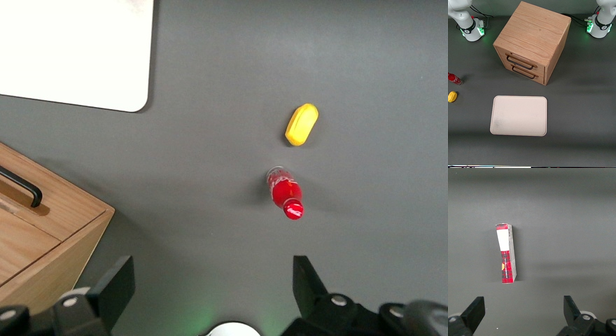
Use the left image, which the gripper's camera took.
In camera coordinates, the lemon near column 301, row 124 has a depth of 19.8 inches.
To grasp the lemon near column 301, row 124, the gripper must open about 1.8 inches.
From one end to the other, the lemon near column 301, row 124 is roughly 3.3 inches.
The depth at the coke bottle near column 286, row 195 is 17.1 inches.
